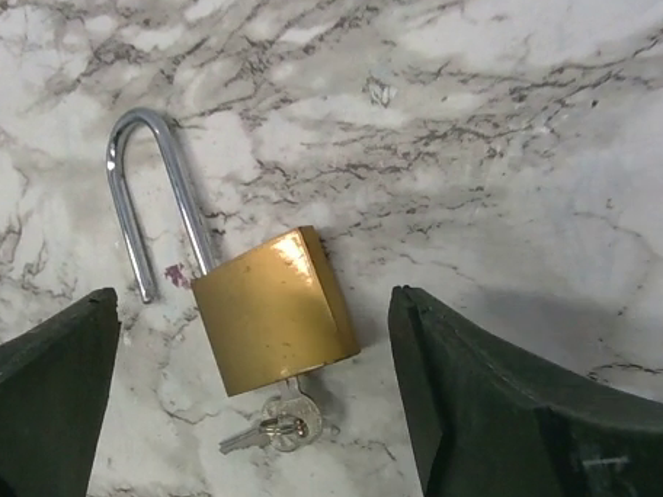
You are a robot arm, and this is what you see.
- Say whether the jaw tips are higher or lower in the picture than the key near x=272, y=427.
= higher
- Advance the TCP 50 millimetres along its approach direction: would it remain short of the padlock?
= no
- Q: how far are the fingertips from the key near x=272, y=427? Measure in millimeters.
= 75
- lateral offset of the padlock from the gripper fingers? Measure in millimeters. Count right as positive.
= 4
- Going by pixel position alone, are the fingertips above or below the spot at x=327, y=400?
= above
